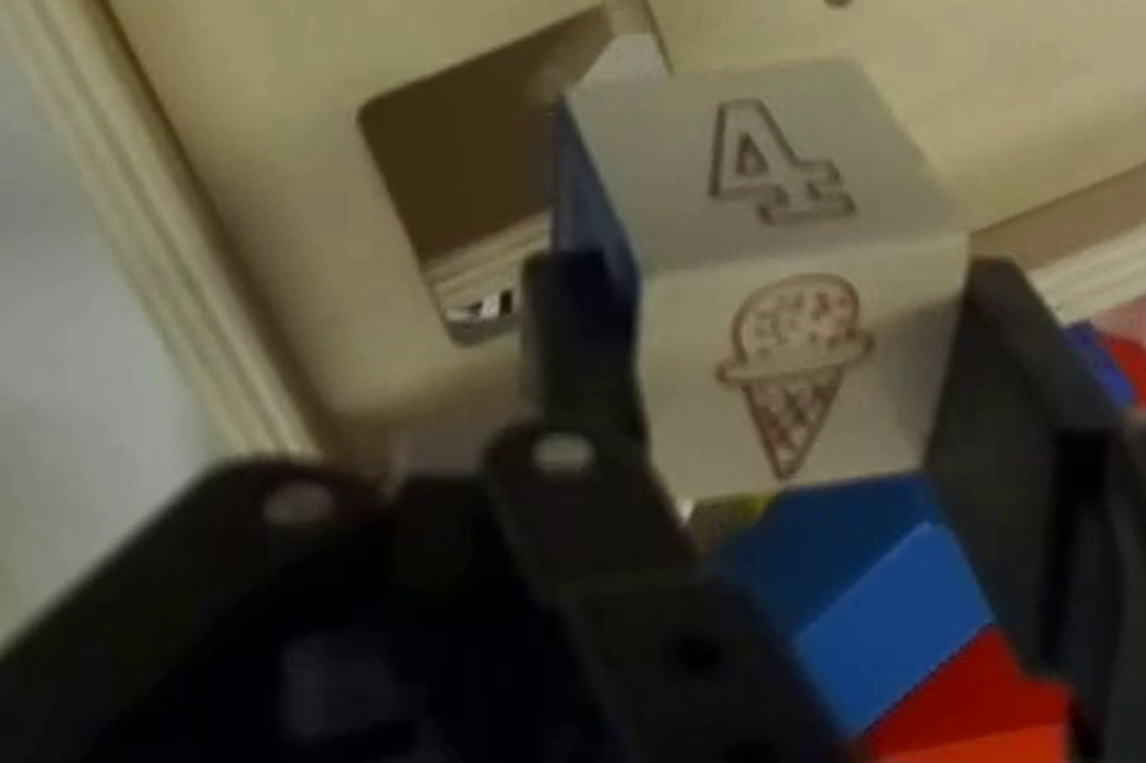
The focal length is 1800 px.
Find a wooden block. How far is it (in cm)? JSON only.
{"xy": [749, 192], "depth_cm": 16.0}
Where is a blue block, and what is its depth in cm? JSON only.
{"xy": [847, 560], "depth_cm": 32.1}
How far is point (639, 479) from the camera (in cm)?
12.4
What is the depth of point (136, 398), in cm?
37.0
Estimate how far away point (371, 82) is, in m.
0.21
